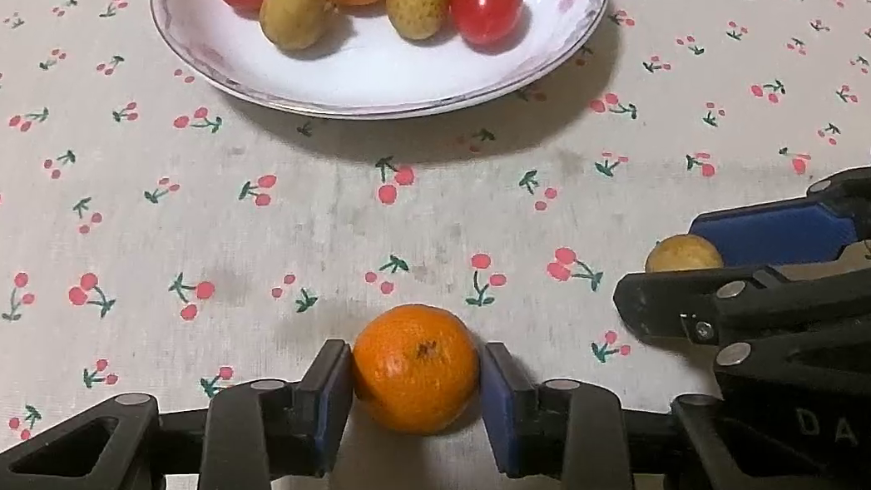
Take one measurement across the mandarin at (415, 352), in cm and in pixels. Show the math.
Real size: about 3.3 cm
Opposite edges: (409, 305), (426, 436)
Apparent size = sqrt((426 - 409)^2 + (436 - 305)^2) = 132 px
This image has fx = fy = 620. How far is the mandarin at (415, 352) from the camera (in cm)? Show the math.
Distance = focal length * real size / apparent size = 620 * 3.3 / 132 = 15.5 cm
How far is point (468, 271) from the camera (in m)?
0.197
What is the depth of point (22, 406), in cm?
16.4
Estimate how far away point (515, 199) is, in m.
0.211
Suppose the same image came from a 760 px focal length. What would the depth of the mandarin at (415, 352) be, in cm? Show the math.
Distance = focal length * real size / apparent size = 760 * 3.3 / 132 = 19.0 cm
